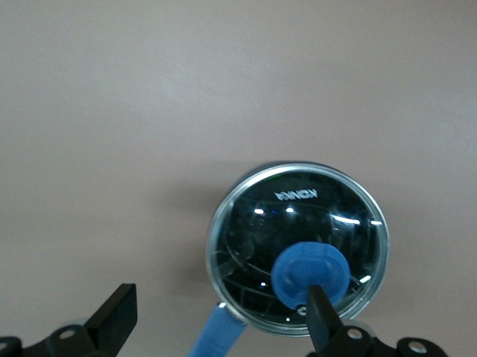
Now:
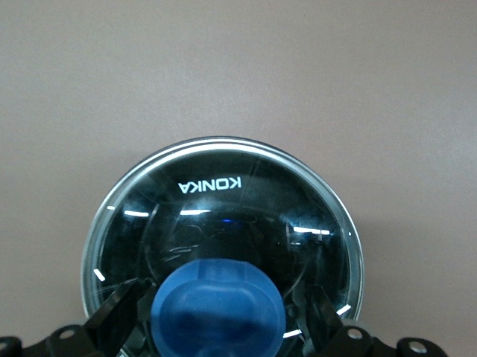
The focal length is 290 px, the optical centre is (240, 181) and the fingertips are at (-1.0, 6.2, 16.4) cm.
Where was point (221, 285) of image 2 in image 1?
[313, 257]
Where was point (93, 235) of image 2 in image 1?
[217, 223]
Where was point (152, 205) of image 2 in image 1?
[257, 206]
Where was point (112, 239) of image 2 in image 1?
[230, 227]
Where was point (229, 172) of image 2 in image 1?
[308, 186]
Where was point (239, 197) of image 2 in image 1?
[315, 203]
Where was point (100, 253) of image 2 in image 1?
[222, 236]
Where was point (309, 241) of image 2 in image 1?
[357, 230]
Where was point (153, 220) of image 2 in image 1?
[257, 214]
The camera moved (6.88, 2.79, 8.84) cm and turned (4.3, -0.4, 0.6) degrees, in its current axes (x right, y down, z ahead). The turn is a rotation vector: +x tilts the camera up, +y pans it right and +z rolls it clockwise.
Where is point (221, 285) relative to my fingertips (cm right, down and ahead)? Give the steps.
Same point in image 1: (313, 257)
Lens distortion: small
Corrected for the turn = (313, 257) rotated by (-4.3, 0.4, -0.6) degrees = (318, 280)
Shift in x = 318 − 221 = 97 px
Pixels from centre = 318 − 240 = 78 px
Depth = (focal length × move right − pixels from centre × move ahead) ÷ shift = (290 × 6.88 − 78 × 8.84) ÷ 97 = (1995.2 − 689.52) ÷ 97 = 1305.68 ÷ 97 = 13.5 cm
Right of the camera = (x − centre x) × depth ÷ focal length = (221 − 240) × 13.5 ÷ 290 = -0.9 cm
Down from the camera = (y − centre y) × depth ÷ focal length = (285 − 181) × 13.5 ÷ 290 = 4.8 cm
Offset = (right, down, depth) − fingertips = (-0.9, 4.8, 13.5) − (-1.0, 6.2, 16.4) = (0.1, -1.4, -2.9) cm
Between the fingers? maybe
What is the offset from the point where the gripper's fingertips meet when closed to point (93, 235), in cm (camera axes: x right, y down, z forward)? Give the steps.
Same point in image 1: (217, 223)
Lens distortion: small
Corrected for the turn = (217, 223) rotated by (-4.3, 0.4, -0.6) degrees = (219, 246)
Shift in x = 219 − 93 = 126 px
Pixels from centre = 219 − 240 = -21 px
Depth = (focal length × move right − pixels from centre × move ahead) ÷ shift = (290 × 6.88 − (-21) × 8.84) ÷ 126 = (1995.2 − (-185.64)) ÷ 126 = 2180.84 ÷ 126 = 17.3 cm
Right of the camera = (x − centre x) × depth ÷ focal length = (93 − 240) × 17.3 ÷ 290 = -8.8 cm
Down from the camera = (y − centre y) × depth ÷ focal length = (235 − 181) × 17.3 ÷ 290 = 3.2 cm
Offset = (right, down, depth) − fingertips = (-8.8, 3.2, 17.3) − (-1.0, 6.2, 16.4) = (-7.8, -3.0, 0.9) cm
Between the fingers? no
